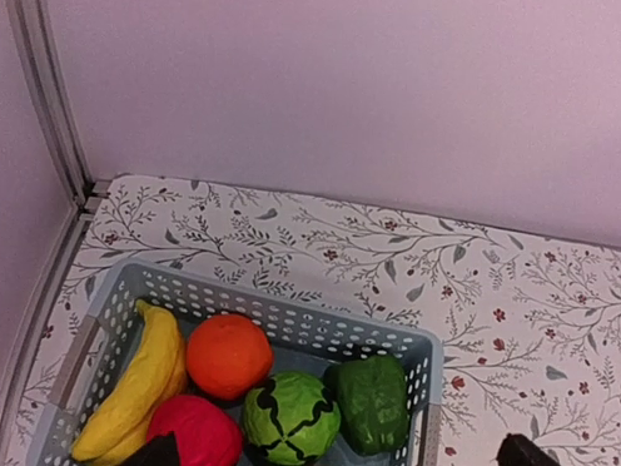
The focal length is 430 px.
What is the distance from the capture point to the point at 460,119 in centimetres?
44.2

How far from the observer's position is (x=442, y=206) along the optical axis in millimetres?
549

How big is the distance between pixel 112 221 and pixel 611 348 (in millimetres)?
655

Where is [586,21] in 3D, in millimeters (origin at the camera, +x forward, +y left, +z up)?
(328, -271, 215)

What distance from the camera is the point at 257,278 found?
1.509ft

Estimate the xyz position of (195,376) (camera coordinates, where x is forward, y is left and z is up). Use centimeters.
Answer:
(32.9, 9.5, -11.7)

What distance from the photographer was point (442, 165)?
49.7 centimetres

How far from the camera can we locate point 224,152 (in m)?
0.50

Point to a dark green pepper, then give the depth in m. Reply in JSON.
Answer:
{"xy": [373, 402], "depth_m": 0.319}

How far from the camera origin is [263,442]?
0.959 feet

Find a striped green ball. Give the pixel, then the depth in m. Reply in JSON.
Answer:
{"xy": [292, 417], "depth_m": 0.293}

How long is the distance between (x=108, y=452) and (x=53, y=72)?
15.54 inches

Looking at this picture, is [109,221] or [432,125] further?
[109,221]

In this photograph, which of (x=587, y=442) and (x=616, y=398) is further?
(x=616, y=398)

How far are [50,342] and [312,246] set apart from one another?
313 millimetres

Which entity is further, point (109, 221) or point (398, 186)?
point (398, 186)

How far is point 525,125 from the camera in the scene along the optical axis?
1.432ft

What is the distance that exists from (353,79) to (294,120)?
83mm

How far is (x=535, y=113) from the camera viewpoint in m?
0.42
